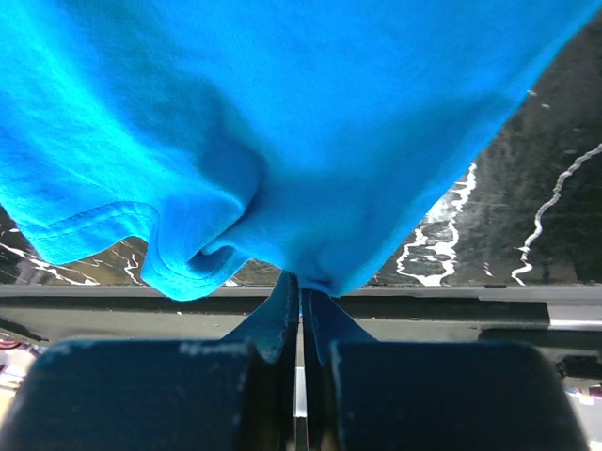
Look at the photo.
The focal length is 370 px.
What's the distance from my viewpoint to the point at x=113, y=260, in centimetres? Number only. 19.9
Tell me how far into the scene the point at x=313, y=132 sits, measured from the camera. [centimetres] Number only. 9.5
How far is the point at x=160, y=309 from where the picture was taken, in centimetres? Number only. 26.4
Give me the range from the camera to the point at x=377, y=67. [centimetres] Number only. 7.8
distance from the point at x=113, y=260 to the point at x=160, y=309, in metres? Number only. 0.076
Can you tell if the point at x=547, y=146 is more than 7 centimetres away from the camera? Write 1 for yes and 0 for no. 1
